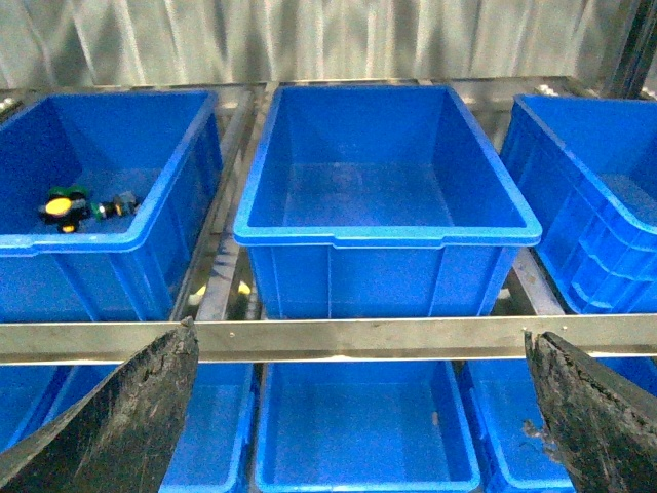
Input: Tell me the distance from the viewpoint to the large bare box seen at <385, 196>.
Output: 30.8 inches
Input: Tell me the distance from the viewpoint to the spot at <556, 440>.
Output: 3.5 inches
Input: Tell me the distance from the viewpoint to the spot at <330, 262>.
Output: 18.2 inches
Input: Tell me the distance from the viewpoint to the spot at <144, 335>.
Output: 19.6 inches
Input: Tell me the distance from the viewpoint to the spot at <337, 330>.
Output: 19.3 inches
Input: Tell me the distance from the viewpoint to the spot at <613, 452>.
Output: 2.9 inches
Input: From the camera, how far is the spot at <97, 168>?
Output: 33.4 inches
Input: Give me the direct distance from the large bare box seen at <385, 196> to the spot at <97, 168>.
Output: 23.6 inches
